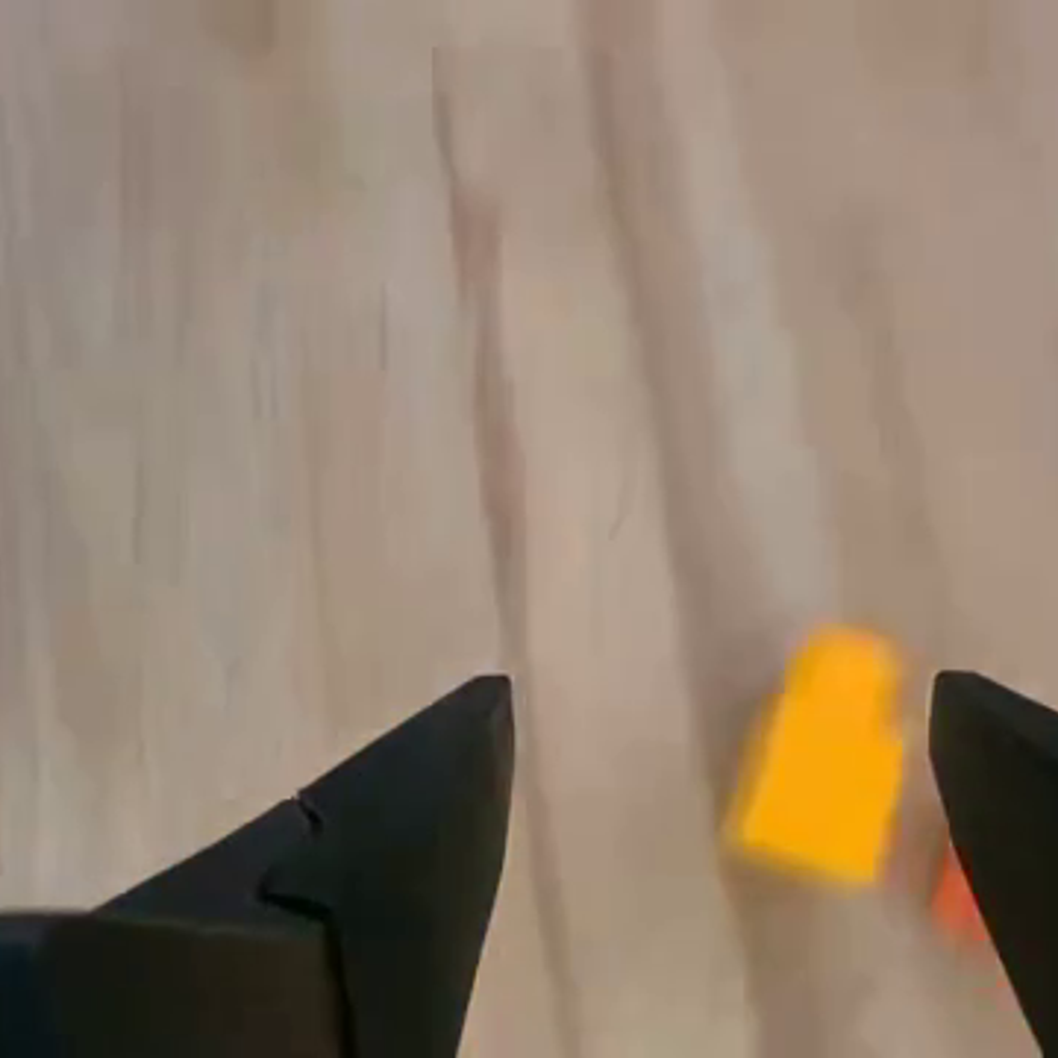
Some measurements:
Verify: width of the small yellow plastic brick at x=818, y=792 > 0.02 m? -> Yes
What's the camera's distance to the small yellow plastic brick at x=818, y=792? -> Along the camera's viewing axis, the small yellow plastic brick at x=818, y=792 is 0.22 m out.
